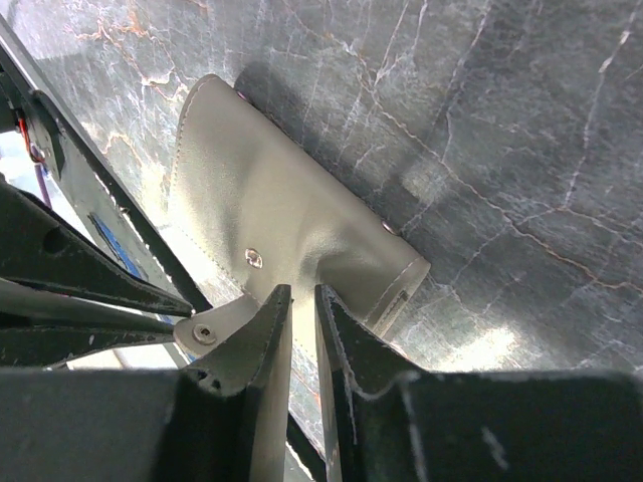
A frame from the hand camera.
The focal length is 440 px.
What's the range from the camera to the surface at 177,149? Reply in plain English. In camera coordinates, the surface at 177,149 has a depth of 17.0 centimeters.
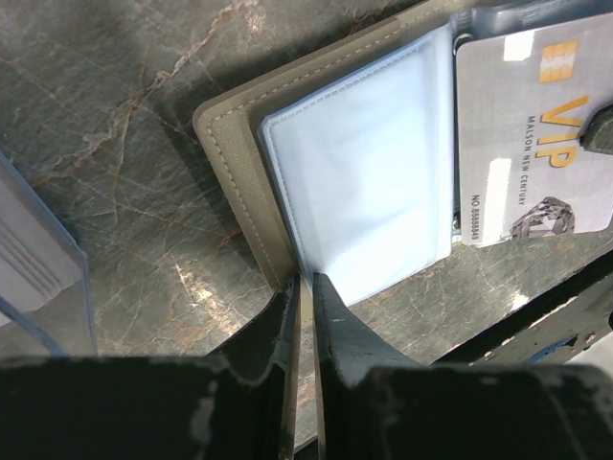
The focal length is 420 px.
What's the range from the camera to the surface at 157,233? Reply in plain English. In camera coordinates, the surface at 157,233 has a depth of 11.9 centimeters.
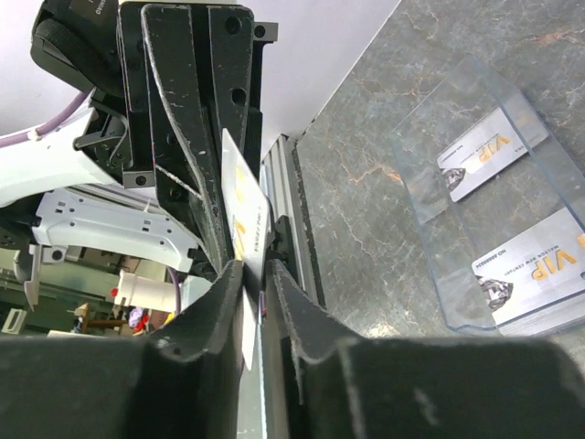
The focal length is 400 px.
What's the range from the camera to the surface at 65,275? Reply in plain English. In camera coordinates, the surface at 65,275 has a depth of 458.3 centimeters.
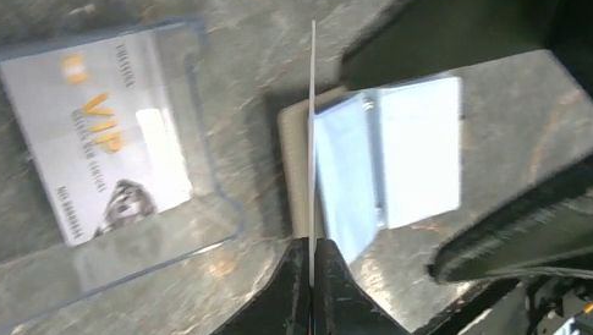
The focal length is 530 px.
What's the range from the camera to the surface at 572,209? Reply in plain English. In camera coordinates, the surface at 572,209 has a depth of 11.0 centimeters.
